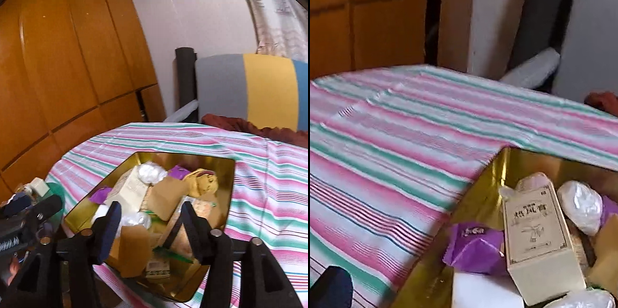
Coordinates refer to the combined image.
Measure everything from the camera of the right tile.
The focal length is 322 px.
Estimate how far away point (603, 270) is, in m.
0.251
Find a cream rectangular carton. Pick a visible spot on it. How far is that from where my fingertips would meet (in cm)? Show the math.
Where the fingertips would meet: at (484, 256), depth ≈ 13.1 cm
Cream rectangular carton: at (540, 245), depth ≈ 23.5 cm
Ahead = object depth − fingertip depth = 23.5 − 13.1 = 10.4 cm
Right of the fingertips ≈ 4.2 cm
Down from the fingertips ≈ 2.0 cm
Straight-line distance = √(ahead² + right² + down²) = √(10.4² + 4.2² + 2.0²) = 11.4 cm
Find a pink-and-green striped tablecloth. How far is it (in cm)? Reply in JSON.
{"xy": [362, 133], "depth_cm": 48.3}
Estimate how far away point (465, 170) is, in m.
0.426
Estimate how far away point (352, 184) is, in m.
0.380
